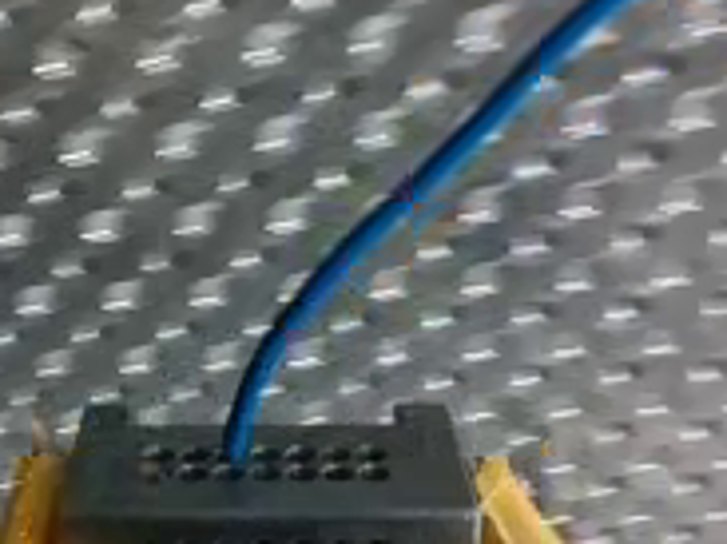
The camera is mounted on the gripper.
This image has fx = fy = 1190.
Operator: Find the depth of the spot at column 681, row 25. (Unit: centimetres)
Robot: 22.9 centimetres
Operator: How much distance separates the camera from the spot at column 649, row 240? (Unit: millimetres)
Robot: 261 millimetres
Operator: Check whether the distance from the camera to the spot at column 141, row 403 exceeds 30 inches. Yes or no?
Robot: No
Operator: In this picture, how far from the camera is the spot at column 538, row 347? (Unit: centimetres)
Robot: 27.9 centimetres
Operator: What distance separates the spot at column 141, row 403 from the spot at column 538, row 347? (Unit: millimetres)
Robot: 95 millimetres
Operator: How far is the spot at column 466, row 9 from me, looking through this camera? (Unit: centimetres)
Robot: 22.5 centimetres
